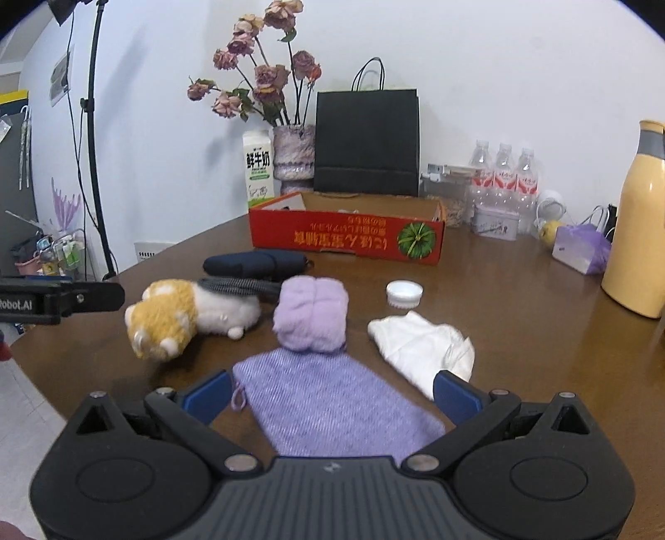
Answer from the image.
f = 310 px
Between the surface at (315, 219) and the surface at (487, 338), the distance is 12 in.
Of the surface at (487, 338) and the surface at (155, 327), the more remote from the camera is the surface at (487, 338).
Between the surface at (466, 241) and the surface at (456, 300), the nearer to the camera turns out to be the surface at (456, 300).
Measured from the camera, the surface at (315, 219) is 19 in away.
